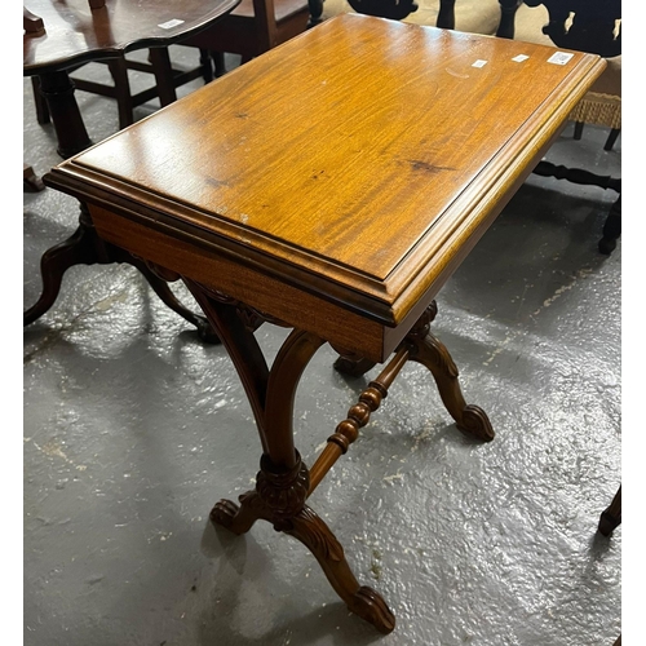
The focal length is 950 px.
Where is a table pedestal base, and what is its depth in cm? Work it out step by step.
Pixel: (278, 432)
Edge pixels: (301, 331), (350, 610)
Size in pixels = √((350 - 301)² + (610 - 331)²) = 283 px
Real size ≈ 46.6 cm
Distance = focal length × real size / size in pixels = 950 × 46.6 / 283 = 156.4 cm
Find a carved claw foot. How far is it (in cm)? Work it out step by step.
Pixel: (239, 513)
Edge pixels: (211, 520), (264, 507)
Size in pixels = √((264 - 211)² + (520 - 507)²) = 55 px
Real size ≈ 10.0 cm
Distance = focal length × real size / size in pixels = 950 × 10.0 / 55 = 172.7 cm
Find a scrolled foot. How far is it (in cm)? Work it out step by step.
Pixel: (372, 609)
Edge pixels: (355, 592), (392, 629)
Size in pixels = √((392 - 355)² + (629 - 592)²) = 52 px
Real size ≈ 8.9 cm
Distance = focal length × real size / size in pixels = 950 × 8.9 / 52 = 162.6 cm
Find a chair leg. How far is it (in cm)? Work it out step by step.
Pixel: (122, 91)
Edge pixels: (116, 58), (127, 125)
Size in pixels = √((127 - 116)² + (125 - 58)²) = 68 px
Real size ≈ 18.9 cm
Distance = focal length × real size / size in pixels = 950 × 18.9 / 68 = 264.0 cm
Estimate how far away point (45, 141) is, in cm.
300.2
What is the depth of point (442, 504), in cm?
181.9
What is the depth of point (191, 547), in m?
1.773
